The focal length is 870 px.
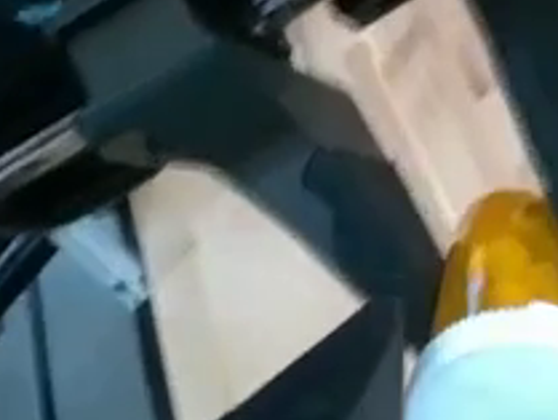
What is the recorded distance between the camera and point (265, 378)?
19.49 inches

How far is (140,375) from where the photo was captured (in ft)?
1.937

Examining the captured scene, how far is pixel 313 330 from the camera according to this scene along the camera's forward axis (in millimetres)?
472

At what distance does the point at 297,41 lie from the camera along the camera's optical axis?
0.545 meters

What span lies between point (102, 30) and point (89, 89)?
1.1 centimetres

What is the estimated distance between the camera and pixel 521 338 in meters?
0.099

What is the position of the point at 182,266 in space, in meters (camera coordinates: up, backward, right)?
(-0.036, -0.583, -0.058)

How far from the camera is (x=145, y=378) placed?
0.585m

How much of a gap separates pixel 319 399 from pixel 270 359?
1.387 feet

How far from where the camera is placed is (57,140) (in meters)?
0.175

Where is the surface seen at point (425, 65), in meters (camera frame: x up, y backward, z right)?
(0.077, -0.452, 0.078)

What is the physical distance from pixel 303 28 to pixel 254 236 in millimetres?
133

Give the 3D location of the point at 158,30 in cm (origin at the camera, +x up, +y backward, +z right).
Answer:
(3.1, -15.8, -2.0)

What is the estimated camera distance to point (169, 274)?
59.2cm

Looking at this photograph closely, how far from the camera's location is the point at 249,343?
51.2 centimetres

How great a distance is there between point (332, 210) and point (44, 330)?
245.8 cm
